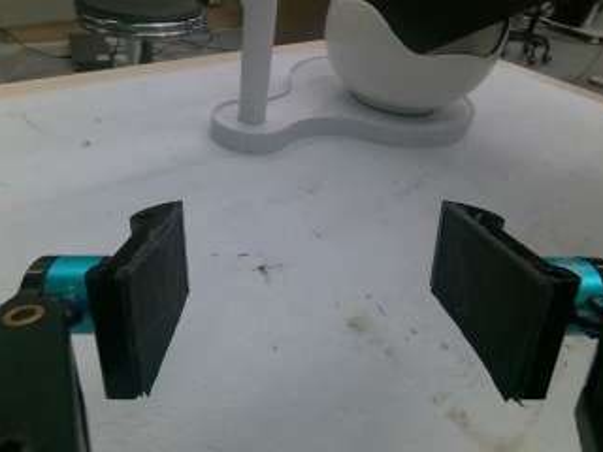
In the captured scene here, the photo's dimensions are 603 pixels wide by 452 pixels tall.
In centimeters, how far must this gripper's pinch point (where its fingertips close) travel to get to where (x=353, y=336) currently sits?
8.0

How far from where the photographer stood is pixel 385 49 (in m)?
0.287

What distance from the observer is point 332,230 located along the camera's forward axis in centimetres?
23.2

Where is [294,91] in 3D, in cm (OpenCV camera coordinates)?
(-0.6, -11.4, 34.7)

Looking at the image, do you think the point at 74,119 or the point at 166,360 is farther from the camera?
the point at 74,119

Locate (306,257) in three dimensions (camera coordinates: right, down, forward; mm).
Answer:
(2, 16, 213)

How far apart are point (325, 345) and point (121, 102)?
0.253 metres

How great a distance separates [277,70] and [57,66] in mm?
1908

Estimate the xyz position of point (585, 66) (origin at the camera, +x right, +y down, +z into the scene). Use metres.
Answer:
(2.095, -1.181, 3.150)

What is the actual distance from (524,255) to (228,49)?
2.497 meters

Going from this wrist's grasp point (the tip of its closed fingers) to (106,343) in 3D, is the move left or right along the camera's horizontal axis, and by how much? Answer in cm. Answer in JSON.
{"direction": "left", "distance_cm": 3.8}

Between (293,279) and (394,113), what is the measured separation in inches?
7.80

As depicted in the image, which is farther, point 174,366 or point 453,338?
point 453,338

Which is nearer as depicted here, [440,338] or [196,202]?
[440,338]

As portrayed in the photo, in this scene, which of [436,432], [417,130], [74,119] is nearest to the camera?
[436,432]

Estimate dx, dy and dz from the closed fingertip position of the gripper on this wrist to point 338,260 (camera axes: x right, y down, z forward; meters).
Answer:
(0.016, 0.011, 0.100)

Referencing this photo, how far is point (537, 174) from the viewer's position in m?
0.326

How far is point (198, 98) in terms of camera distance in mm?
337

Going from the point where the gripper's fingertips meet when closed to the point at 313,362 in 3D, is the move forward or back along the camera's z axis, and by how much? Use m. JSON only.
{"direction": "forward", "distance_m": 0.052}

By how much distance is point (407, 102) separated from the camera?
31.8cm

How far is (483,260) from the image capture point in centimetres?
9.2

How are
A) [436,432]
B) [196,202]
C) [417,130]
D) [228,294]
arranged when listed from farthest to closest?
[417,130]
[196,202]
[228,294]
[436,432]

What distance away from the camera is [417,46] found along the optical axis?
286 millimetres

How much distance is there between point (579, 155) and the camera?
0.364 metres

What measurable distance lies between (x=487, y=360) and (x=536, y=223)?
0.707ft

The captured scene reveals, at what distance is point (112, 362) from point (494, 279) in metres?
0.078

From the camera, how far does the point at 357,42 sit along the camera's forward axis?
0.296 metres
